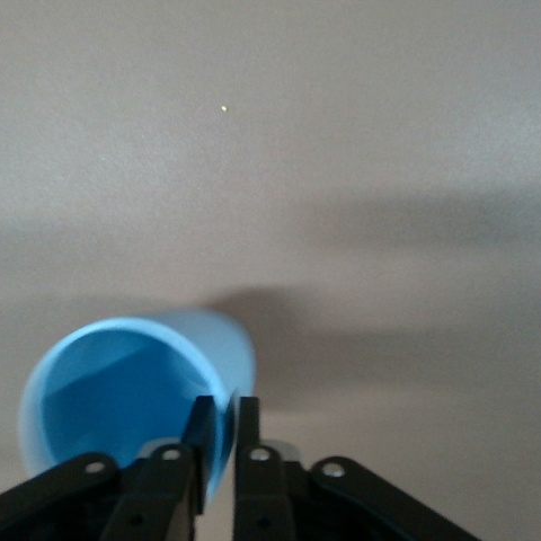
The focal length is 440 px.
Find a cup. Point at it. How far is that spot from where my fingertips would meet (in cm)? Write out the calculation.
Where the fingertips would meet: pixel (226, 440), depth ≈ 16.4 cm
Cup: pixel (116, 388), depth ≈ 20.2 cm
Forward = object depth - fingertip depth = 20.2 - 16.4 = 3.8 cm
Right of the fingertips ≈ -5.3 cm
Down from the fingertips ≈ -1.0 cm
Total distance = √(forward² + right² + down²) = √(3.8² + (-5.3)² + (-1.0)²) = 6.6 cm
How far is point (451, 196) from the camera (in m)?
0.238
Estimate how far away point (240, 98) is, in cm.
23.8
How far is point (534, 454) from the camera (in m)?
0.260
